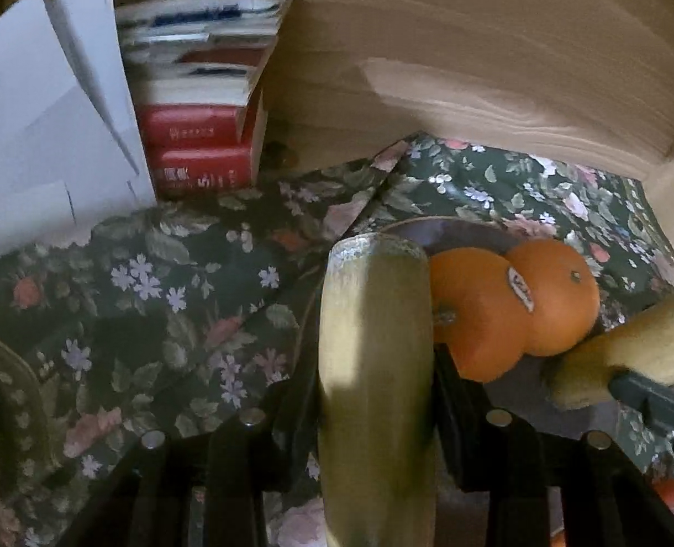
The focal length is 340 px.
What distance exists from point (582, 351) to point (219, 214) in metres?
0.202

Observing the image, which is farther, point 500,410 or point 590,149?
point 590,149

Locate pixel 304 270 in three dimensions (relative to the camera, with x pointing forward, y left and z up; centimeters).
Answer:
(18.3, 1.8, 0.1)

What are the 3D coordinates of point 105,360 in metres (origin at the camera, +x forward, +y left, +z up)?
(0.142, 0.122, -0.045)

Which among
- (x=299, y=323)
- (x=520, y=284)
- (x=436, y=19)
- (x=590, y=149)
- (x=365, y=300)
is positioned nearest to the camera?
(x=365, y=300)

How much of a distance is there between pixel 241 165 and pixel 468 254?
13.7 cm

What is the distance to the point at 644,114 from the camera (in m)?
0.242

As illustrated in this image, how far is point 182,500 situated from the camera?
0.197ft

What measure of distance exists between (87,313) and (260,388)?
10.6 cm

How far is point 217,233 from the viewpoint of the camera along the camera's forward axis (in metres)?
0.167

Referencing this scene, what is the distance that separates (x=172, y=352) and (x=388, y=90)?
0.252m

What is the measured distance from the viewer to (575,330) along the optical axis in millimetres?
141

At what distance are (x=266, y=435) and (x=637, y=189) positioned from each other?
524mm

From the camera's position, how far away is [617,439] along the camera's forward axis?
5.81 inches

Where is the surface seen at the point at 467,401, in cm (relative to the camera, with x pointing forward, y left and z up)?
(8.1, -3.4, -3.4)

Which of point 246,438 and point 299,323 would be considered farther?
point 299,323

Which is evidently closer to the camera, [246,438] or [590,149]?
[246,438]

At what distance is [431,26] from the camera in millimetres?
204

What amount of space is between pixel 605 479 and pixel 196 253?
0.600 feet

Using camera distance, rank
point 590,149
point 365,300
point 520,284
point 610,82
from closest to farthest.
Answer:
point 365,300 < point 520,284 < point 610,82 < point 590,149

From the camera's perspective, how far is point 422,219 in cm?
19.8

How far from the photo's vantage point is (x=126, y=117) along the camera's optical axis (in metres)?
0.136

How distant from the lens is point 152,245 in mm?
154
